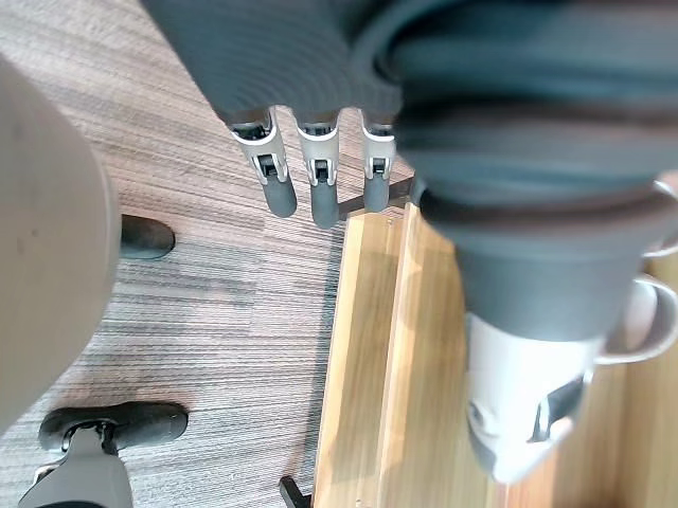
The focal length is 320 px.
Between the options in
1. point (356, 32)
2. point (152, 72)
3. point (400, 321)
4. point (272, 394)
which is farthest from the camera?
point (272, 394)

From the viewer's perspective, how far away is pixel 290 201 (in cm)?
16.3

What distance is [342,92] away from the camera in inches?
2.59

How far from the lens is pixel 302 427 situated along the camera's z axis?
2.090ft

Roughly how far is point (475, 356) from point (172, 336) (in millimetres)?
562

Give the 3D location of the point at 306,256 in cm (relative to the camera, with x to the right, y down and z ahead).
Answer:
(-8.0, -1.3, 63.3)

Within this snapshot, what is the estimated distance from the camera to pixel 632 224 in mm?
45

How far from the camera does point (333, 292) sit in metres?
0.66

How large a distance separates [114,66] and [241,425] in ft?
2.04

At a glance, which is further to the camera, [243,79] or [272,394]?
[272,394]

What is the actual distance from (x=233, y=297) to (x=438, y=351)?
361 mm

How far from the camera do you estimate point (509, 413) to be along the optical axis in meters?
0.07

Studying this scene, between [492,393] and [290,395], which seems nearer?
[492,393]

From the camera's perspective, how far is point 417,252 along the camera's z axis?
16.13 inches

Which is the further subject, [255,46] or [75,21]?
[75,21]

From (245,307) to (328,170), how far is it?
48.6 cm

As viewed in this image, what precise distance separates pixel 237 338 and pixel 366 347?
0.23 metres

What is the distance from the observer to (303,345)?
0.64 metres

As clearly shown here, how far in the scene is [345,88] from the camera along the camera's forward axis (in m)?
0.06

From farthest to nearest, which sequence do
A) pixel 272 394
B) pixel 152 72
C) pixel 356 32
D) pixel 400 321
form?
pixel 272 394, pixel 152 72, pixel 400 321, pixel 356 32

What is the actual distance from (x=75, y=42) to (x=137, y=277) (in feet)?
1.15

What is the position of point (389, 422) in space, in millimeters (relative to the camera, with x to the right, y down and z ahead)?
(53, 201, 403)

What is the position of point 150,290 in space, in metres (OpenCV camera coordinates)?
(-0.312, 0.043, 0.511)
